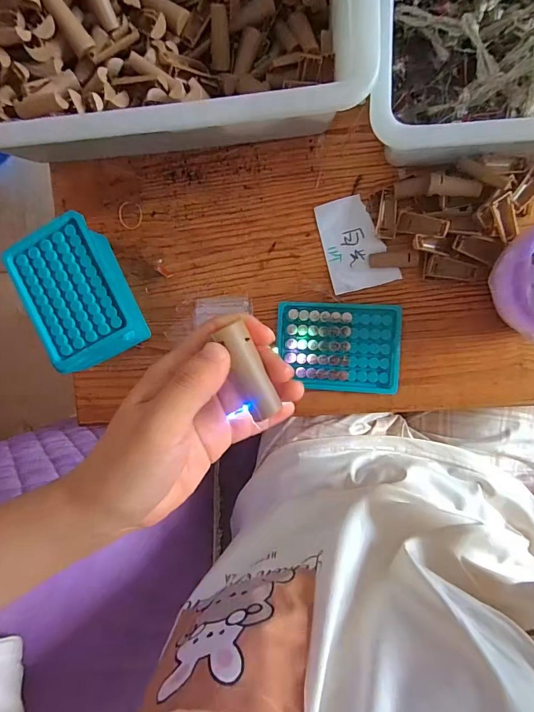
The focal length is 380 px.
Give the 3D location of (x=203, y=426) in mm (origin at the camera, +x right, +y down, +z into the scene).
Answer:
(-35, 39, 216)

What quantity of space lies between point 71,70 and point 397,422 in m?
0.498

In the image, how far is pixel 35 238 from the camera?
389 millimetres

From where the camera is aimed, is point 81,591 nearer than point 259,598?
No

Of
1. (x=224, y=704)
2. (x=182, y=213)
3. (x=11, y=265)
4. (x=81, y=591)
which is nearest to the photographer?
(x=224, y=704)

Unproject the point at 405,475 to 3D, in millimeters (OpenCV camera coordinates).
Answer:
(143, 123, 399)

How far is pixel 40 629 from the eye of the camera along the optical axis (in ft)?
0.878

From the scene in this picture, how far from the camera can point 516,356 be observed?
1.329 feet

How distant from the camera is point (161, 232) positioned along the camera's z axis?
443mm

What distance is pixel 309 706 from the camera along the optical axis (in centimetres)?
20.1

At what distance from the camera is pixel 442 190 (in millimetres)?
369

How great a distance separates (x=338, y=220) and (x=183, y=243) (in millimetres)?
177

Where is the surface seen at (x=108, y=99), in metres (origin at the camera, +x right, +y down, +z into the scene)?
(-0.140, -0.228, 0.334)

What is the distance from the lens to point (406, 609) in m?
0.263

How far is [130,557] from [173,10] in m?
0.504

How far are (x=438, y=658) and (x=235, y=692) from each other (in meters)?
0.119

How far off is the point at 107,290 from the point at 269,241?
0.594ft

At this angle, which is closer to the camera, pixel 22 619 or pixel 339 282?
pixel 22 619

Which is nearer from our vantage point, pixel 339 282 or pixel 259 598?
pixel 259 598

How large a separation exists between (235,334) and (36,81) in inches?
13.64

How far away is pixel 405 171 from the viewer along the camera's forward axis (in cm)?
39.9

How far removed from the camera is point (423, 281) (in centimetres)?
40.3

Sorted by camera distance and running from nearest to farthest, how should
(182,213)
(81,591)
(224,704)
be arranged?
1. (224,704)
2. (81,591)
3. (182,213)
